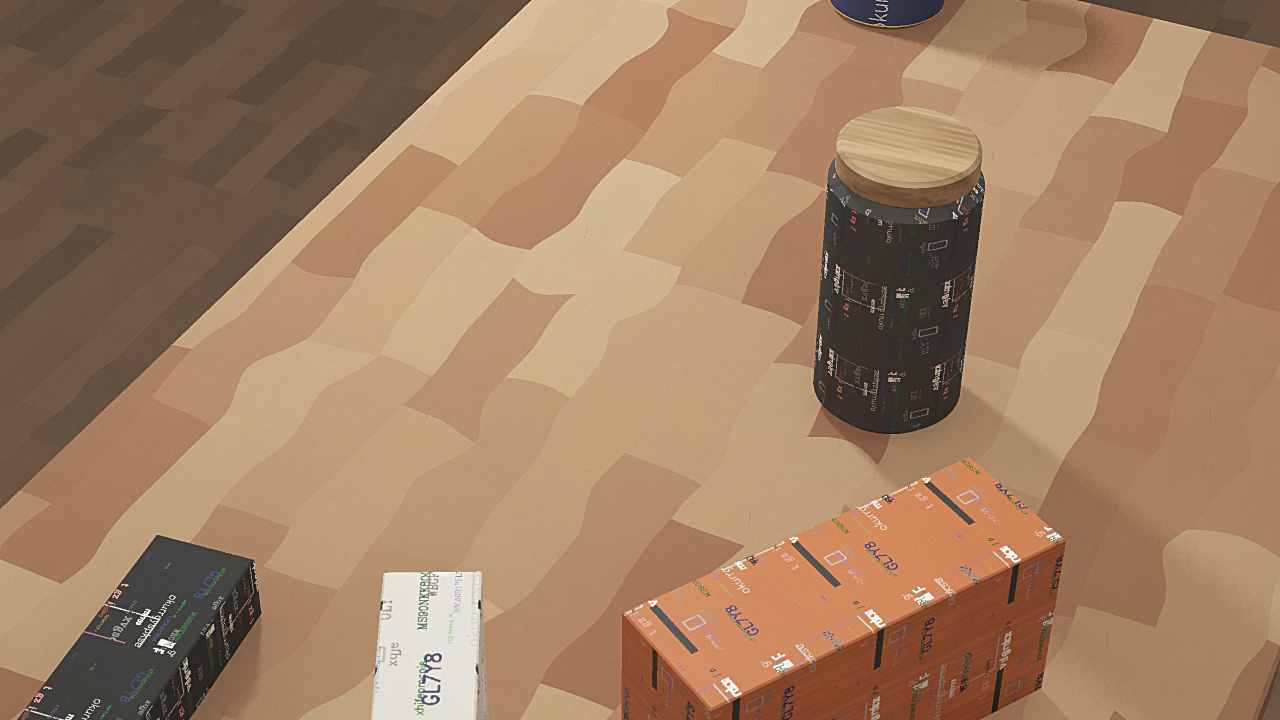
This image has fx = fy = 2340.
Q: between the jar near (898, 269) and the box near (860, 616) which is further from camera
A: The jar
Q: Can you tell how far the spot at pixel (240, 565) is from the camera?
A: About 40.9 inches
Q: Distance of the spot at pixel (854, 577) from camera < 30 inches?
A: Nope
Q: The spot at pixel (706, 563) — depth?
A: About 43.1 inches
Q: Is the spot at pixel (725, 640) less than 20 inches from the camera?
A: Nope
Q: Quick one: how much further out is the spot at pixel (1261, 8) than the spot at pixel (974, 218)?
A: About 86.8 inches
